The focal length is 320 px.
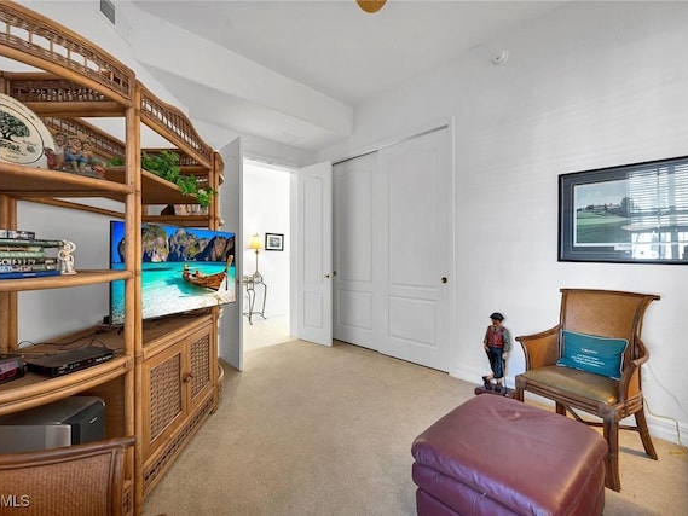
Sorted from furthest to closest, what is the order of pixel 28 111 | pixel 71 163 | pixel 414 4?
pixel 414 4
pixel 71 163
pixel 28 111

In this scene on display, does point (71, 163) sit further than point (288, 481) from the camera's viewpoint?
No

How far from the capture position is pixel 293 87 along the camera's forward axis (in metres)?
3.54

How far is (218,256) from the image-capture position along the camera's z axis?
2.39 metres

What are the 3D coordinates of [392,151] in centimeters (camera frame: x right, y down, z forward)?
(55, -124, 378)

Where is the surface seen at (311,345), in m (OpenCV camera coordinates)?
(-0.45, 1.17, 4.31)

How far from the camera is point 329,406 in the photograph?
255cm

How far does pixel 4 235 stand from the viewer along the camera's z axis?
1070 mm

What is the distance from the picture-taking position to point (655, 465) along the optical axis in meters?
1.85

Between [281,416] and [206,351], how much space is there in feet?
2.44

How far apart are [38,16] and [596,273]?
3.31 metres

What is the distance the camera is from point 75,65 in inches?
47.0

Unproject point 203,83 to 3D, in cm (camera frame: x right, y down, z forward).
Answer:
(-124, -154, 281)

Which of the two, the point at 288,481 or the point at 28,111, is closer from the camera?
the point at 28,111

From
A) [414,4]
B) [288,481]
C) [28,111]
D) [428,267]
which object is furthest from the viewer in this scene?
[428,267]

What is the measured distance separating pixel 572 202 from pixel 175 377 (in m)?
3.02

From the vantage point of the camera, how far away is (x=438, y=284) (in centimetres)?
340

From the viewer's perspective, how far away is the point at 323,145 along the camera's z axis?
14.9 ft

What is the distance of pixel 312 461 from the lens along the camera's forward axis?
1.87 metres

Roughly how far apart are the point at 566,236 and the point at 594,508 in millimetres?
1852

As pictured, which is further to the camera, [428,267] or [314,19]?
[428,267]

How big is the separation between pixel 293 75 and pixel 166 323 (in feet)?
9.23

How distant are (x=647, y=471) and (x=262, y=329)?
4555 mm
